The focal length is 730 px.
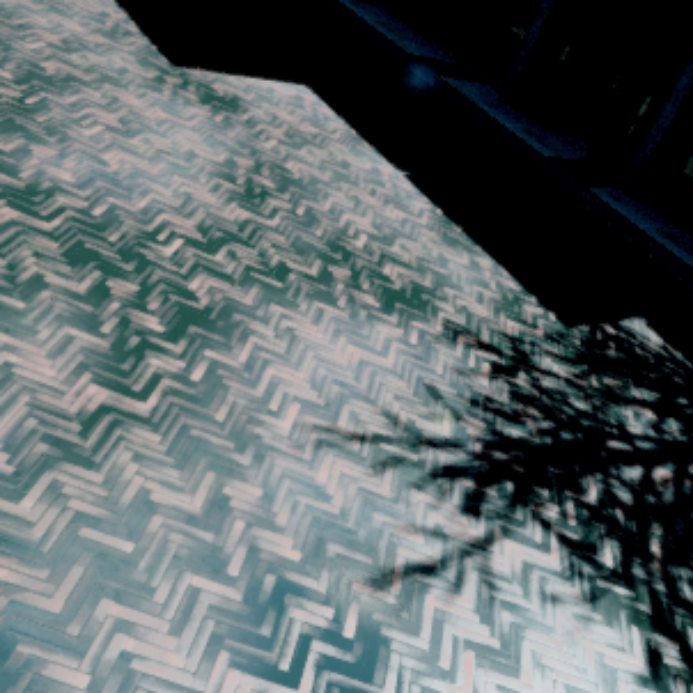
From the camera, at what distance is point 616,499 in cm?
700

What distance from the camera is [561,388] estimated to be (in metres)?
8.19

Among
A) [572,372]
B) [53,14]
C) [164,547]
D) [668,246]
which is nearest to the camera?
[164,547]

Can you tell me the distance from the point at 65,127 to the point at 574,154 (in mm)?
10702

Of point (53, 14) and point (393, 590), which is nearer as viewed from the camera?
point (393, 590)

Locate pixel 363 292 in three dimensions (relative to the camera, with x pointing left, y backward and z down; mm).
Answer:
(-246, -8403, -645)

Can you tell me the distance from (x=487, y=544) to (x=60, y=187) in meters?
5.68

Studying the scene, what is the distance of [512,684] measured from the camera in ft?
16.9

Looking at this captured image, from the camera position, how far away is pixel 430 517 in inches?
239

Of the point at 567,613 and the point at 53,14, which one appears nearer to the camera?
the point at 567,613

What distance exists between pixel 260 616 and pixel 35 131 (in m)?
6.42

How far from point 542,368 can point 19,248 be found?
5.54 m

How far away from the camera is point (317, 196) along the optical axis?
32.6 feet

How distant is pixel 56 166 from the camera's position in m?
8.35

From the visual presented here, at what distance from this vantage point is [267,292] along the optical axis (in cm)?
779

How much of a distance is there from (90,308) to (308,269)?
2506mm

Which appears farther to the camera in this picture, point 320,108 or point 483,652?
point 320,108

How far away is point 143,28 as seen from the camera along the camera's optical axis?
12.7 m

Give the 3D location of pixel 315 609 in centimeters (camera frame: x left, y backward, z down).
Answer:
(16, -514, 172)

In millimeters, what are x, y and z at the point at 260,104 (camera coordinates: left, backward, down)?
(1330, -11819, -3959)

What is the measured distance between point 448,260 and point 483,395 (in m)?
2.72

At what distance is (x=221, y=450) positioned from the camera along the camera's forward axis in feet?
19.5

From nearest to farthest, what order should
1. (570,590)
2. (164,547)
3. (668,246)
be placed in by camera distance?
1. (164,547)
2. (570,590)
3. (668,246)
